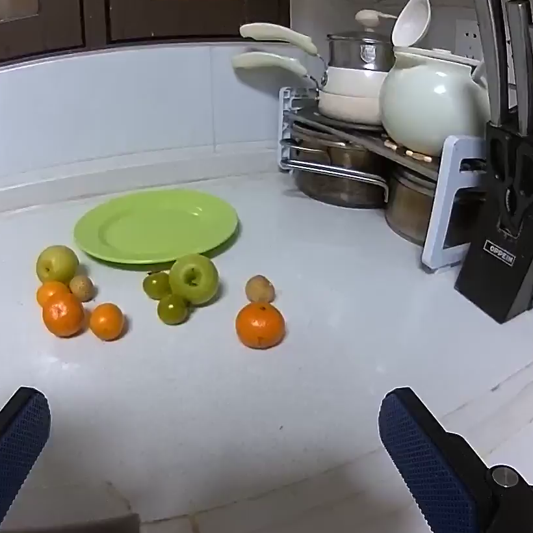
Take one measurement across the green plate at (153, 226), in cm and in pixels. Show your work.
Real span ≈ 21.8 cm
Opposite edges: (74, 235), (237, 219)
Span in pixels = √((237 − 74)² + (235 − 219)²) = 164 px
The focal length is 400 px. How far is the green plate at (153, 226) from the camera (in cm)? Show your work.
Distance from the camera = focal length × real span ÷ span in pixels = 400 × 21.8 ÷ 164 = 53.2 cm
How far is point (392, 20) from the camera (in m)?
0.492
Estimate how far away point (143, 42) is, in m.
0.637
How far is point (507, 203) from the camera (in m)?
0.323
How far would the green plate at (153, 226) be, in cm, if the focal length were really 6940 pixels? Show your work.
Distance from the camera = focal length × real span ÷ span in pixels = 6940 × 21.8 ÷ 164 = 922.5 cm
